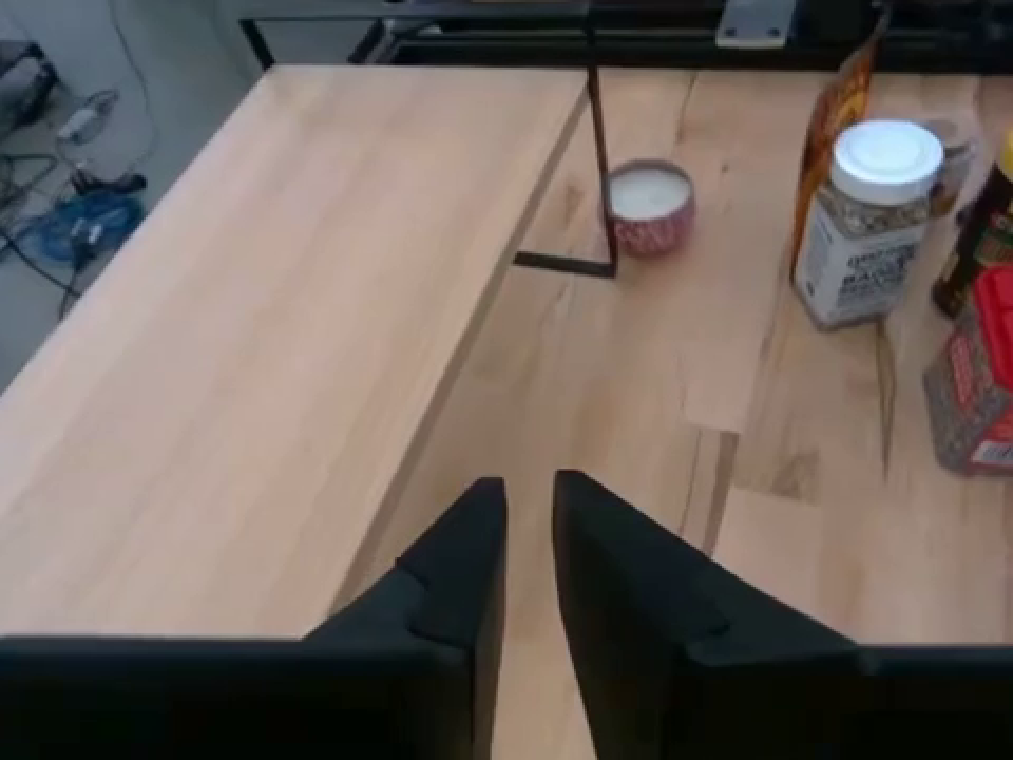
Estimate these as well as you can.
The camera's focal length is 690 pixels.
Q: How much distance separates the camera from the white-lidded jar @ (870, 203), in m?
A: 0.312
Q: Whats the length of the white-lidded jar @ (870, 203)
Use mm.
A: 106
